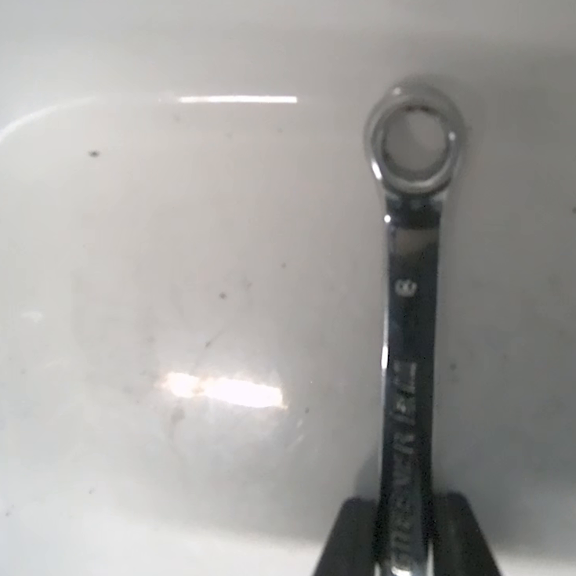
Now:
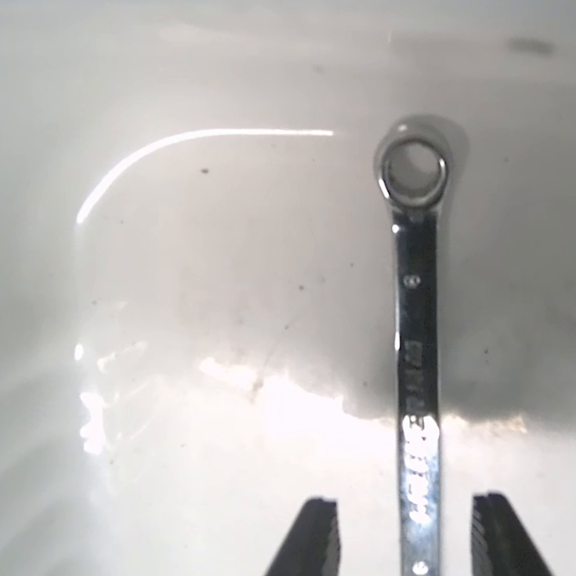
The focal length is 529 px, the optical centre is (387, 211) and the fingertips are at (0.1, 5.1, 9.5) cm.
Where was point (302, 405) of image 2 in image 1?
[231, 438]
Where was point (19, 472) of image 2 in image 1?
out of view
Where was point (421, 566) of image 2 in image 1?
out of view
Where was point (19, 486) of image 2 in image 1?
out of view
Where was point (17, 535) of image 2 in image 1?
out of view
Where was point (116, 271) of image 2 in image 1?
out of view
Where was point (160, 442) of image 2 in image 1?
[63, 488]
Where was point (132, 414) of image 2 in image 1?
[26, 456]
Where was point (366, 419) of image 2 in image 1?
[308, 451]
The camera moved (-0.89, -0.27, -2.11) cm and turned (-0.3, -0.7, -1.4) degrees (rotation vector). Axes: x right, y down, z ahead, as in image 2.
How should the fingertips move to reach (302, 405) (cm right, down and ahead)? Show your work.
Match in image 1: (231, 438)
Lens distortion: small
Without the rotation = (231, 438) rotated by (0.3, 0.7, 1.4) degrees = (233, 430)
Shift in x = 233 - 302 = -69 px
Pixels from centre = 233 - 387 = -154 px
Depth = (focal length · move right - pixels from centre · move ahead) / shift = (529 · (-0.89) - (-154) · (-2.11)) / (-69) = (-470.81 - 324.94) / (-69) = -795.75 / (-69) = 11.5 cm
Right of the camera ≈ -1.8 cm
Down from the camera ≈ 3.9 cm
From the fingertips = (right, down, depth) - fingertips = (-1.8, 3.9, 11.5) - (0.1, 5.1, 9.5) = (-1.9, -1.2, 2.0) cm
Between the fingers? no
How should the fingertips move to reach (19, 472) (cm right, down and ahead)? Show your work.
Match in image 1: out of view, so can't triangulate
Depth by eye ≈ 11.4 cm
Right of the camera ≈ -8.0 cm
Down from the camera ≈ 5.2 cm
From the fingertips = (right, down, depth) - fingertips = (-8.0, 5.2, 11.4) - (0.1, 5.1, 9.5) = (-8.1, 0.1, 1.9) cm
Between the fingers? no
